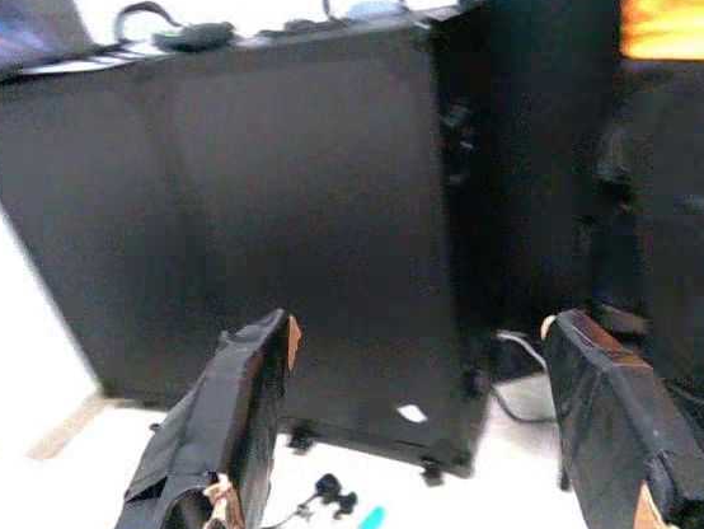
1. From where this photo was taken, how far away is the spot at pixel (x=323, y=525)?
953 mm
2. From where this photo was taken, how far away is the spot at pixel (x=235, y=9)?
1015 mm
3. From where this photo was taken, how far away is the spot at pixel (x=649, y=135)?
483 mm
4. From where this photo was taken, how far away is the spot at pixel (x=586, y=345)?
86 mm
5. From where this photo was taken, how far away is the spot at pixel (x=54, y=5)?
1105 mm
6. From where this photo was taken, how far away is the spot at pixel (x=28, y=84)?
868 mm
